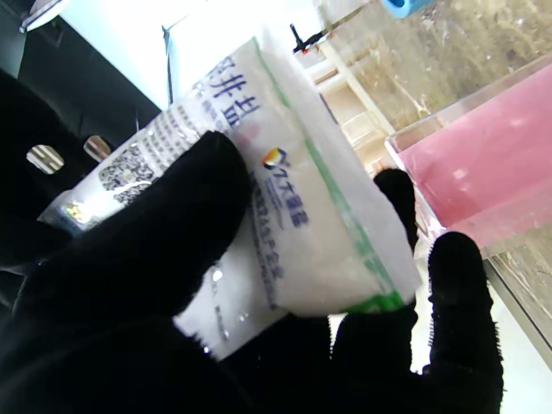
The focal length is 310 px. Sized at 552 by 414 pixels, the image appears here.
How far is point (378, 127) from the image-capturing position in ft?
2.39

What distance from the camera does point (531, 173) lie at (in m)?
0.12

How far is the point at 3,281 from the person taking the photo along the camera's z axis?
0.540 ft

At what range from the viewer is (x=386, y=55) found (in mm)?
419

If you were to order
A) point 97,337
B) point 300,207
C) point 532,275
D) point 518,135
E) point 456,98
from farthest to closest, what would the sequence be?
point 532,275 > point 456,98 > point 518,135 > point 300,207 > point 97,337

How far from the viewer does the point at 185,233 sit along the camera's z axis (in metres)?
0.07

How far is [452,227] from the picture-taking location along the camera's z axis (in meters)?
0.12

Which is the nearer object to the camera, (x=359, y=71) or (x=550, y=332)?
(x=550, y=332)

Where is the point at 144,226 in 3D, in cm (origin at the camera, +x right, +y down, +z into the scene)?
(-2.6, 0.4, 6.3)

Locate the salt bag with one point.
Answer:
(303, 230)

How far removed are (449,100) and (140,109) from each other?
3.65 meters

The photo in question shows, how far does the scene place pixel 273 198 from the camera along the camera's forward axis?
0.08 metres

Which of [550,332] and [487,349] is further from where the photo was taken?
[550,332]

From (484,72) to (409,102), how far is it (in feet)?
0.68

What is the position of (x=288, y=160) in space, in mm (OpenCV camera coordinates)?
(3, -12, 80)

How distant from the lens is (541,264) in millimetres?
297

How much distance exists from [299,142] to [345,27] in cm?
56.5

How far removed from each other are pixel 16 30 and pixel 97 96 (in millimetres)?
751
